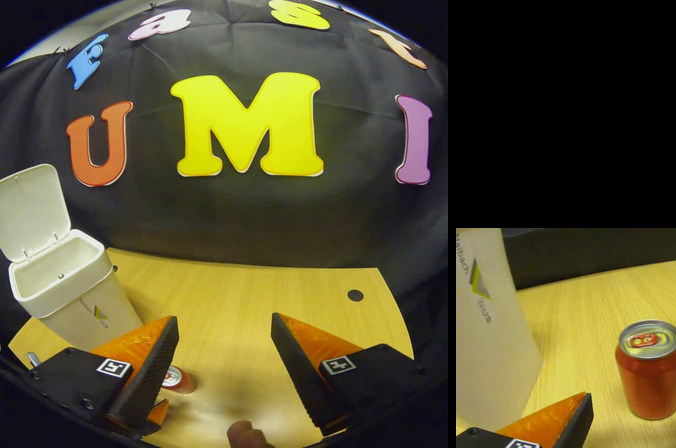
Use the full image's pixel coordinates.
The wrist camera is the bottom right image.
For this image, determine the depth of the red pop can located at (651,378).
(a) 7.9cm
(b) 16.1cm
(b) 16.1cm
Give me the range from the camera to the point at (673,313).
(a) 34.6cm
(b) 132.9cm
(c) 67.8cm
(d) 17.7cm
(a) 34.6cm
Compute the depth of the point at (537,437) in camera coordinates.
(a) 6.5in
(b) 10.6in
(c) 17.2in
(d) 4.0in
(d) 4.0in
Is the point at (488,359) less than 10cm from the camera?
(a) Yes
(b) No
(b) No
